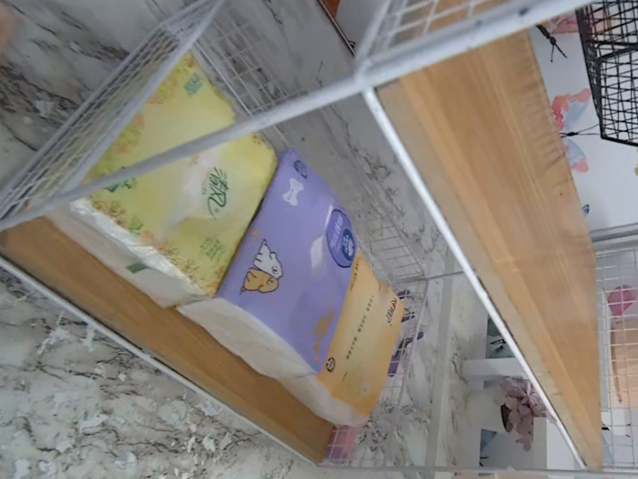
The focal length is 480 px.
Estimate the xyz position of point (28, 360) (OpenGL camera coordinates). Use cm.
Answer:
(-15.2, -6.3, -28.9)

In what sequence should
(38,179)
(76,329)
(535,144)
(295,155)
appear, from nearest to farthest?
(535,144) → (38,179) → (76,329) → (295,155)

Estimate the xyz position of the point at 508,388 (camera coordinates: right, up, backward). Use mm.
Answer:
(277, -204, -642)

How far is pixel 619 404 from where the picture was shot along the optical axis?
1.756 feet

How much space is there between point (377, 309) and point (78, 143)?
0.848ft

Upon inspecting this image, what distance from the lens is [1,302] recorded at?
11.28 inches

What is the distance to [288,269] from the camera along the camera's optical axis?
34.3 centimetres

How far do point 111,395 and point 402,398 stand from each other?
1.156ft

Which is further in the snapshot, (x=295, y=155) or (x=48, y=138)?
(x=295, y=155)

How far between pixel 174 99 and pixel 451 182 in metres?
0.209

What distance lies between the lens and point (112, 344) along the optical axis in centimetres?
32.4

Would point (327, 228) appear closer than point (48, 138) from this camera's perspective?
No

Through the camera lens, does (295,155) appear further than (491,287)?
Yes

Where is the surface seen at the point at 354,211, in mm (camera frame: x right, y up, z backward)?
(46, 27, -556)

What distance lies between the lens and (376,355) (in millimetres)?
432

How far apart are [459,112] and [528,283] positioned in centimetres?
8.8

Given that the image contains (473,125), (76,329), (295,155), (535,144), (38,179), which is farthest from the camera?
(295,155)

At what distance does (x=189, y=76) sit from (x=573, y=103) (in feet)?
1.678

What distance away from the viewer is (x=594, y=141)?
0.640 m

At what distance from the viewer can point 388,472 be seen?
52.4cm

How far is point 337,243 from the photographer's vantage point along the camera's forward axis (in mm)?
396

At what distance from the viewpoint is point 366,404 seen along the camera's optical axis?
412 millimetres

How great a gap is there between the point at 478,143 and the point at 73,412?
266 millimetres
